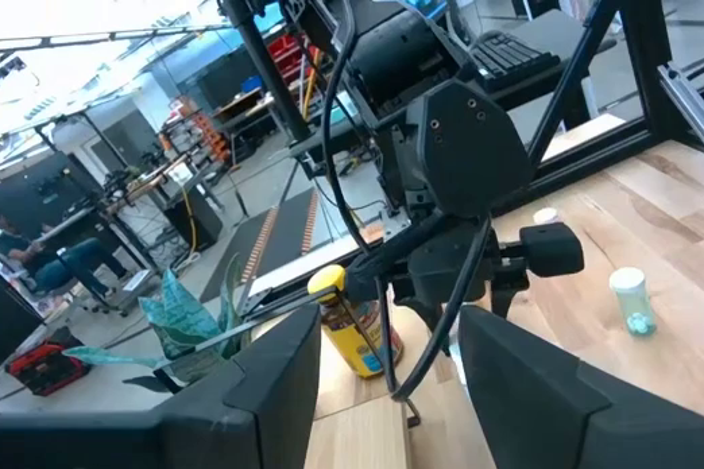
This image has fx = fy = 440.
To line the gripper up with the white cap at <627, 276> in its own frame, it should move 9.2 inches right and 4.0 inches down.
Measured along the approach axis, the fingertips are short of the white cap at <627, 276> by 10.1 inches.
